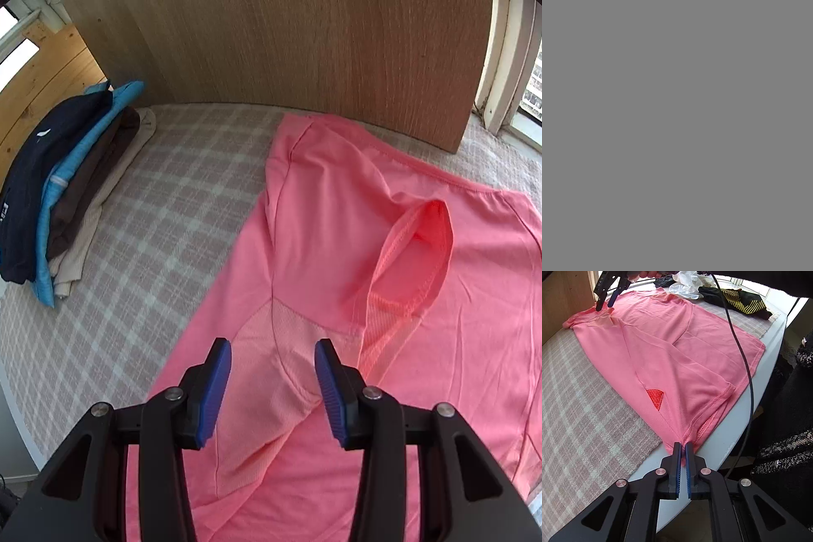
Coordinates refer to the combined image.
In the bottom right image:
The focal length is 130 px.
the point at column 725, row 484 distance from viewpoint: 59 mm.
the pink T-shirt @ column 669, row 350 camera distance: 205 mm.
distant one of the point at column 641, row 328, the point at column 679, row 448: The point at column 641, row 328.
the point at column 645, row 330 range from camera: 232 mm.
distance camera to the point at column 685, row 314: 267 mm.
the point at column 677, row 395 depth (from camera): 170 mm.
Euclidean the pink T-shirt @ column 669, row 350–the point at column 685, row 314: 158 mm.
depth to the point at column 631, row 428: 165 mm.
